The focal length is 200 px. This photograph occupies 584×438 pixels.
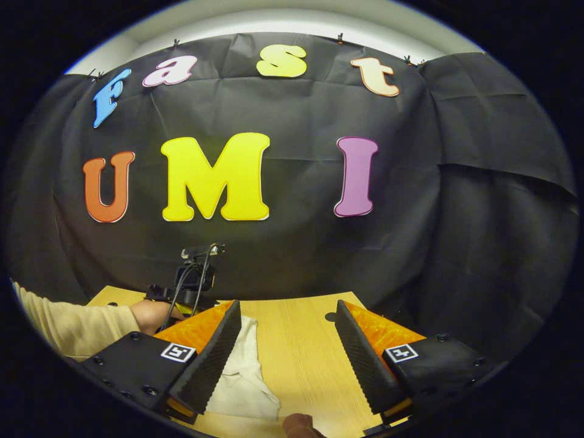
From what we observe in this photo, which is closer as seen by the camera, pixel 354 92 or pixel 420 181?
pixel 354 92

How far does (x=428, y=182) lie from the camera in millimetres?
716

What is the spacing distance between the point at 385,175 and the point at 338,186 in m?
0.213

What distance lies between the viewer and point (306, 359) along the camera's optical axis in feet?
1.317

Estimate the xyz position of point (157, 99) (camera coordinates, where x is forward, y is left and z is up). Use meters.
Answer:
(0.470, 0.509, 0.528)

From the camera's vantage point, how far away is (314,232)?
681 mm

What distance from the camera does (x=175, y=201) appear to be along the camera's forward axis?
1.853ft

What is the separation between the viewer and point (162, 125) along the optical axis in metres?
0.503

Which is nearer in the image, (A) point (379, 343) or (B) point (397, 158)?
(A) point (379, 343)

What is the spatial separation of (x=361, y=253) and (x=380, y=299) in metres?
0.333

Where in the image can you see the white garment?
(244, 371)

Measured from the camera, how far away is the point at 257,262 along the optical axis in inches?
26.33

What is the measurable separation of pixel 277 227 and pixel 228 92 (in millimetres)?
588

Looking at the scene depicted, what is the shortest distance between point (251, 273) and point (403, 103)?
1.067 meters

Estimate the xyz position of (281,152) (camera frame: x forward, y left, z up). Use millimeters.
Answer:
(606, 34, 249)

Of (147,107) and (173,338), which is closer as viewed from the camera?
(173,338)

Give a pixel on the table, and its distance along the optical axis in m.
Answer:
(299, 352), 0.433 m

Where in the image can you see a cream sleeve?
[79,325]

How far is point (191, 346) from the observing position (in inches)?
2.72

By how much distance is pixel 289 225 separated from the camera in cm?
65.2
